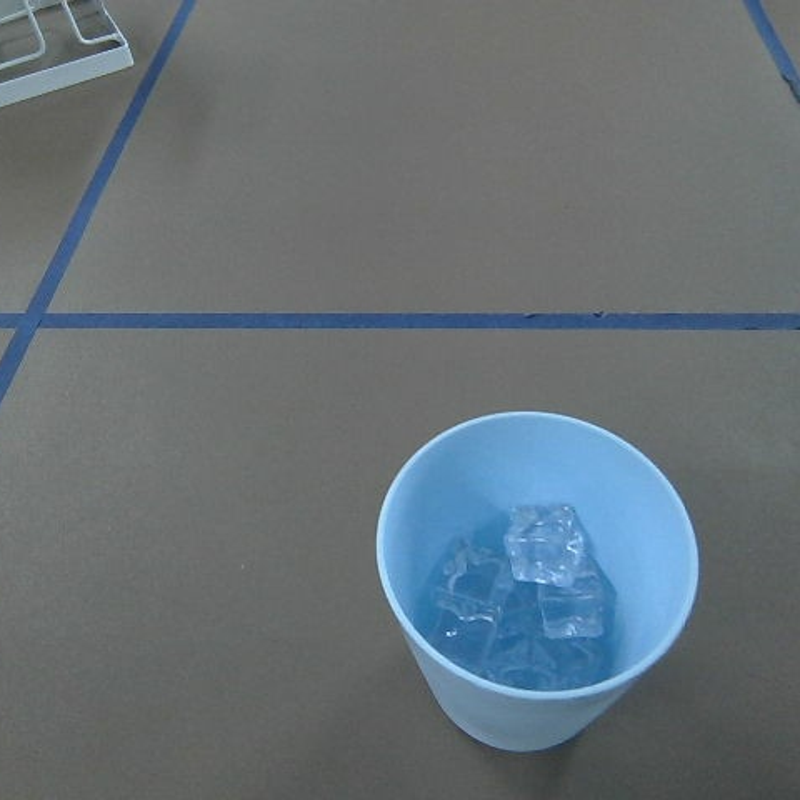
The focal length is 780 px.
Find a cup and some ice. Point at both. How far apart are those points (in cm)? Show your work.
Cup: pixel (495, 462), depth: about 22.3 cm
Ice: pixel (544, 537), depth: about 23.4 cm
Difference in the image plane: about 2.8 cm
Depth difference = 23.4 - 22.3 = 1.1 cm
Distance = sqrt(difference in the image plane^2 + depth difference^2) = sqrt(2.8^2 + 1.1^2) = 3.0 cm
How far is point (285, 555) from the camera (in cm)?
28.4
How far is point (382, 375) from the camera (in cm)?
33.6
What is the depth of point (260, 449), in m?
0.315
